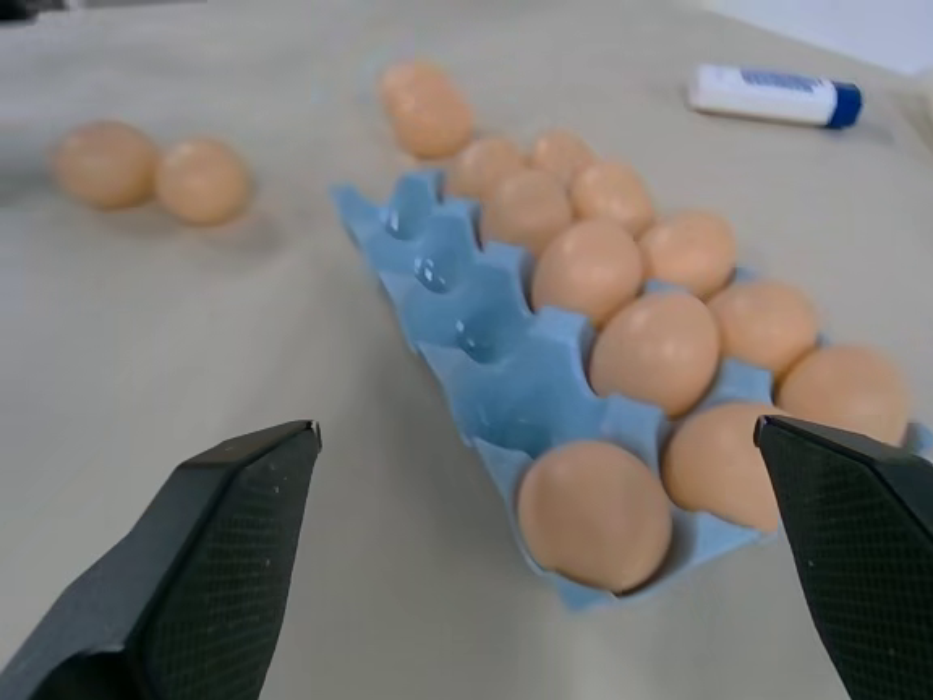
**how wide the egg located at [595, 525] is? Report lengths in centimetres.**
I'd put it at 4.4cm.

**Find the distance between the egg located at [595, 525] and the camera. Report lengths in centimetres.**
17.6cm.

